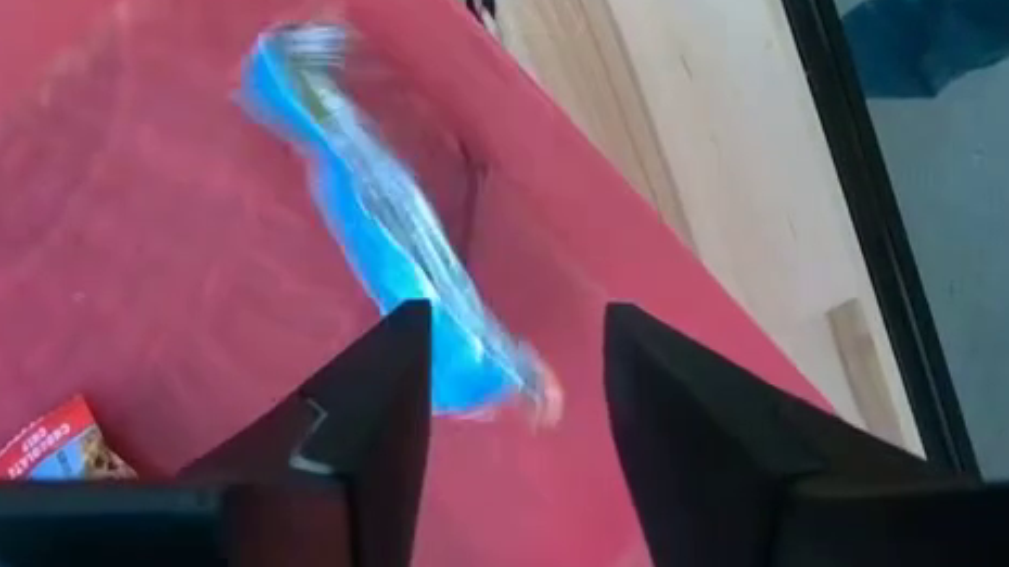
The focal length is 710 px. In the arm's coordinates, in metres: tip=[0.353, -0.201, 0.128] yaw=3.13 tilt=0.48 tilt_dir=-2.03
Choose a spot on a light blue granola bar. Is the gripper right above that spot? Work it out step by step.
Light blue granola bar: pixel (374, 213)
Where the gripper would land: (443, 309)
Gap right in the image: about -0.016 m
Gap up in the image: about 0.023 m
Image right, in the arm's axes = (cos(yaw), sin(yaw)) = (cos(3.13), sin(3.13)) = (-1.000, 0.012)
Image up, in the arm's axes = (-sin(yaw), cos(yaw)) = (-0.012, -1.000)
Move = gap right * image right + gap up * image up = -0.016 * (-1.000, 0.012) + 0.023 * (-0.012, -1.000) = (0.016, -0.023) m
New position = tip + move = (0.353, -0.201) + (0.016, -0.023) = (0.369, -0.224) m
Length of the move = sqrt(0.016^2 + (-0.023)^2) = 0.028 m
Lined up (within 0.02 m)? 0.028 >= 0.02, so no
